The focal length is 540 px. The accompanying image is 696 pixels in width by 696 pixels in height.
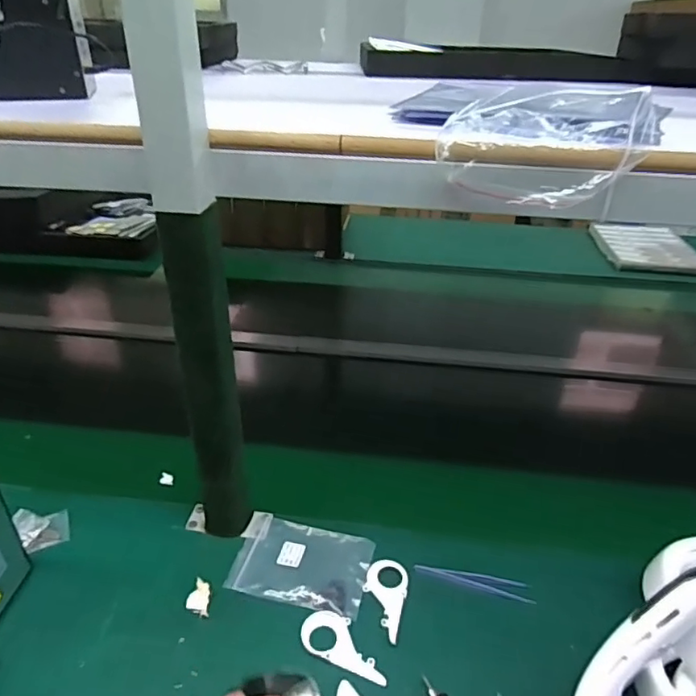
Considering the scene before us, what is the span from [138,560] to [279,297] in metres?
1.060

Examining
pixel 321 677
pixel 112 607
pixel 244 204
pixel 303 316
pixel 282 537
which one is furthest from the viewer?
pixel 303 316

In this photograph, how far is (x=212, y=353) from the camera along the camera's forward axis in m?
0.530

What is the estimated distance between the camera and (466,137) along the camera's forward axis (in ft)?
1.414

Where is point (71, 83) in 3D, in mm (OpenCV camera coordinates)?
(-306, -293, 601)

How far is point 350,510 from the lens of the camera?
1257 mm

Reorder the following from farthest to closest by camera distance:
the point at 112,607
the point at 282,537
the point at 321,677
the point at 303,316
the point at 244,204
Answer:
the point at 303,316
the point at 244,204
the point at 282,537
the point at 112,607
the point at 321,677

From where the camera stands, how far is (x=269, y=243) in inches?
60.14

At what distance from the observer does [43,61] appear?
1.917 ft

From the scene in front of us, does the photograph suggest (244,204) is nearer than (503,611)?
No

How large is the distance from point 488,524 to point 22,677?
40.85 inches

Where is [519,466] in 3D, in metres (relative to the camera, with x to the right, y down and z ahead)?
(0.425, 0.292, 1.346)

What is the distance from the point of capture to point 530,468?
1366 millimetres

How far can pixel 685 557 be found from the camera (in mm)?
546

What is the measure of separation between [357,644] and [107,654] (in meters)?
0.243

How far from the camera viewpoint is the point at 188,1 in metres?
0.390

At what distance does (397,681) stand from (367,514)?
2.495ft

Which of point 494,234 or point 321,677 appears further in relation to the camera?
point 494,234

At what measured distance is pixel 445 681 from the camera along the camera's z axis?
0.511 meters

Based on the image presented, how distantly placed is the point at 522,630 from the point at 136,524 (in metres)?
0.461

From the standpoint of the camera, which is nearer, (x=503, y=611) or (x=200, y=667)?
(x=200, y=667)

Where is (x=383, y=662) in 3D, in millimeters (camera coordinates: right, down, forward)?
(35, 306, 529)

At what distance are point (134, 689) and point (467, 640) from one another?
32.1 centimetres
